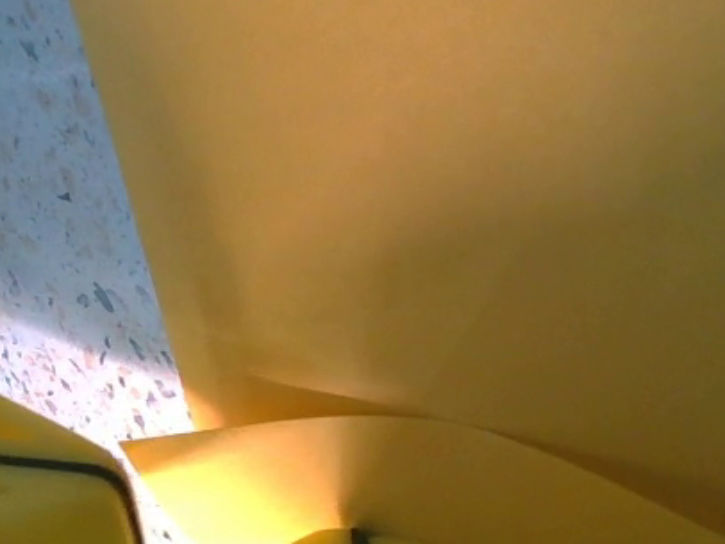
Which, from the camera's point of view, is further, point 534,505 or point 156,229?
point 156,229

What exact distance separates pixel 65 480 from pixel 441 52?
53mm

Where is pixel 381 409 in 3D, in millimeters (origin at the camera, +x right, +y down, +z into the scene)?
(2, 16, 79)

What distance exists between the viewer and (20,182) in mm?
110

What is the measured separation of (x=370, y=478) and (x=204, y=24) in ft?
0.18

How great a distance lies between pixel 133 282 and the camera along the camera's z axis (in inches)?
3.98

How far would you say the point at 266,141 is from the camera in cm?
7.5

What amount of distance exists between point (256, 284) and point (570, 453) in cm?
4.0

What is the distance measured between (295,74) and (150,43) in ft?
0.07

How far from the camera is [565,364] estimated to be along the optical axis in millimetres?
64

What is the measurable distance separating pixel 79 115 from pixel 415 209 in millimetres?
54

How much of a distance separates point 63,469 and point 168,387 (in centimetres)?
3.7

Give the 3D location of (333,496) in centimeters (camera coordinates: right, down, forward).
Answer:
(-0.4, 2.8, 8.6)

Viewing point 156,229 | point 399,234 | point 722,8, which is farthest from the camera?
point 156,229

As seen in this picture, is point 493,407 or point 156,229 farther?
point 156,229

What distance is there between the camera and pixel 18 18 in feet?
0.31

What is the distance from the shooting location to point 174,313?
0.10 metres

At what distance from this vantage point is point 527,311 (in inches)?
2.53

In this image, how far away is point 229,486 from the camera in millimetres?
96

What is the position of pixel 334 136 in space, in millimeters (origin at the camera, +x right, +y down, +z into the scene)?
(-3, -13, 70)

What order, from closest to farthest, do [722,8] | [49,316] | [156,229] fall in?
[722,8]
[156,229]
[49,316]

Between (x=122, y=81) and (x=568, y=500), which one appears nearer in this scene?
(x=568, y=500)

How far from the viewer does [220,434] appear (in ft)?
0.31
